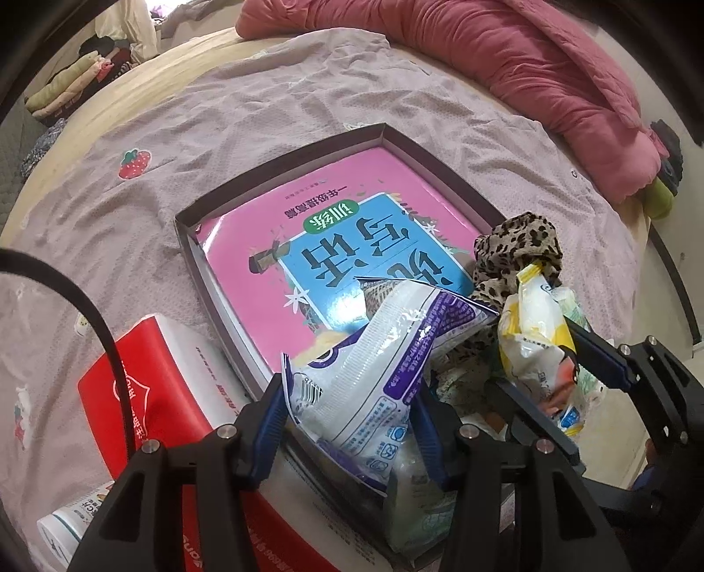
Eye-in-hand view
Depth estimate for the point at (238,98), please. No need to be exact.
Answer: 29 centimeters.
What distance is the point at (182,341) from the camera at? No need to be exact.
Answer: 11 centimeters.
Estimate how far from the lens the point at (397,395) is. No need to be exact.
Answer: 9 centimeters.
Depth check: which is nearer the camera, the point at (295,100) or the point at (436,366)?
Answer: The point at (436,366).
Identify the one closer to the camera: the point at (501,283) or the point at (401,226).
Answer: The point at (501,283).
